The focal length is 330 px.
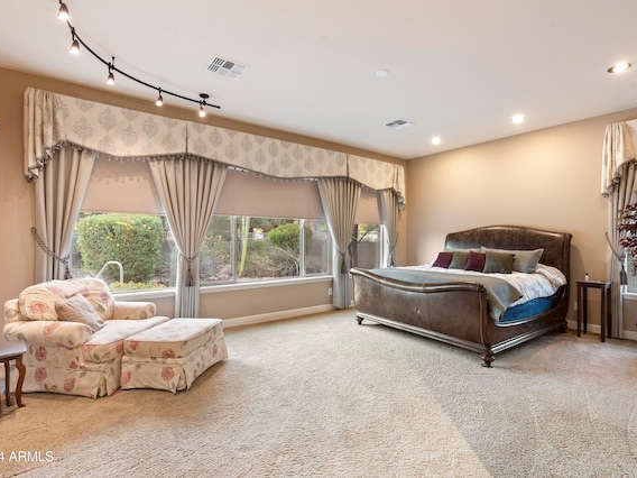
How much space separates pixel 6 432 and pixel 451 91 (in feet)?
15.3

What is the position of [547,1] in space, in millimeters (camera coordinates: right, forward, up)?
(1546, 2162, 1595)

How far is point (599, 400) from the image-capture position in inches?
97.2

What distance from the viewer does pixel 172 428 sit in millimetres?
2242

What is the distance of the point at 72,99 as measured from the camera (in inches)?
138

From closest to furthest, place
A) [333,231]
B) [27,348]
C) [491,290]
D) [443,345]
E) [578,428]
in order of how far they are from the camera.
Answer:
[578,428] → [27,348] → [491,290] → [443,345] → [333,231]

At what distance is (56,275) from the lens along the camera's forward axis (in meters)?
3.45

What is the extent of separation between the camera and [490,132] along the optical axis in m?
4.93

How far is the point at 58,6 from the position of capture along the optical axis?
2.41 metres

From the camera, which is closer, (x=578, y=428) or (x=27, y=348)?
(x=578, y=428)

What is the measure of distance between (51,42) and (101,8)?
822 millimetres

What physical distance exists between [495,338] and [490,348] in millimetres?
120

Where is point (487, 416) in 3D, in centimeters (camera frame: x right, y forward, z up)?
(120, 229, -126)

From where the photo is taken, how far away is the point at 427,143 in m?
5.51

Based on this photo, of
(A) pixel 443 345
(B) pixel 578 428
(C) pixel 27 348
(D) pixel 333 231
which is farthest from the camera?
(D) pixel 333 231

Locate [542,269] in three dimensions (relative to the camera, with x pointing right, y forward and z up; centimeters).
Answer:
(292, 419, -40)

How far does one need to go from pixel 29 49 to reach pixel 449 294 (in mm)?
4500

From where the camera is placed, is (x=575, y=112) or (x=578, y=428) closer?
(x=578, y=428)

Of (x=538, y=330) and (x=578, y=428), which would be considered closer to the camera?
(x=578, y=428)

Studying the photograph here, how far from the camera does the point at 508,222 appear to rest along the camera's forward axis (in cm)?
509

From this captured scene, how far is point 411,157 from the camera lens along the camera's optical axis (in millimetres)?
6515

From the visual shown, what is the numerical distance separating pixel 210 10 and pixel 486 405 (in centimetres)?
352

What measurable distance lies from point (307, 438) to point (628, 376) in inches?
117
